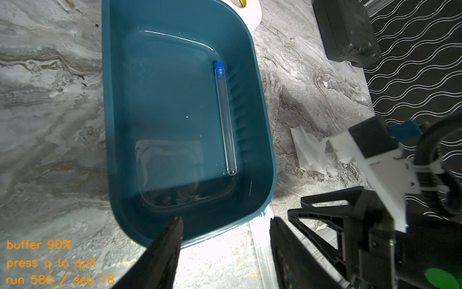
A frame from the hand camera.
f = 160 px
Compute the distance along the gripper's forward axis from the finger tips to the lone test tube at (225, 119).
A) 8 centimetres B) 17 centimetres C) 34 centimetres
B) 17 centimetres

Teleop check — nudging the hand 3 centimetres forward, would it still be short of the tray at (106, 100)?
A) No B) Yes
B) Yes

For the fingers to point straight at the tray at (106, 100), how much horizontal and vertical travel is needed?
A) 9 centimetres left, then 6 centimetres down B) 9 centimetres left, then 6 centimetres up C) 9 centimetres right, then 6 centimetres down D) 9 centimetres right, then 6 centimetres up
B) 9 centimetres left, then 6 centimetres up

